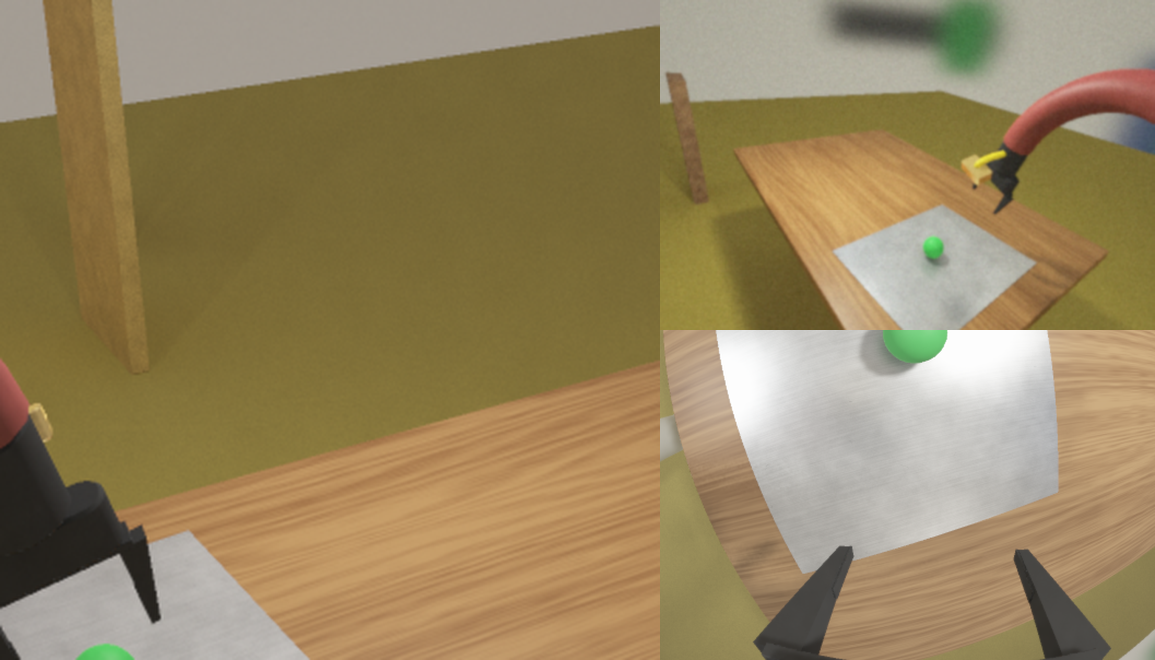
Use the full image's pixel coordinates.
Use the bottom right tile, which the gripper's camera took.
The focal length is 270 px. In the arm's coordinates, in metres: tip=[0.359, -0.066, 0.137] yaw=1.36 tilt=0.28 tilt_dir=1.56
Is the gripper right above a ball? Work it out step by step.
Ball: pixel (915, 332)
Spot straight below the gripper: (894, 466)
Offset right in the image ≈ 0.010 m
Offset up in the image ≈ 0.125 m
Image right, in the arm's axes = (cos(yaw), sin(yaw)) = (cos(1.36), sin(1.36)) = (0.209, 0.978)
Image up, in the arm's axes = (-sin(yaw), cos(yaw)) = (-0.978, 0.209)
Move = offset right · image right + offset up · image up = 0.010 · (0.209, 0.978) + 0.125 · (-0.978, 0.209) = (-0.120, 0.036) m
Target = tip + move = (0.359, -0.066) + (-0.120, 0.036) = (0.239, -0.030) m
Length of the move = √((-0.120)² + 0.036²) = 0.125 m
Lined up (within 0.02 m)? 0.125 ≥ 0.02, so no
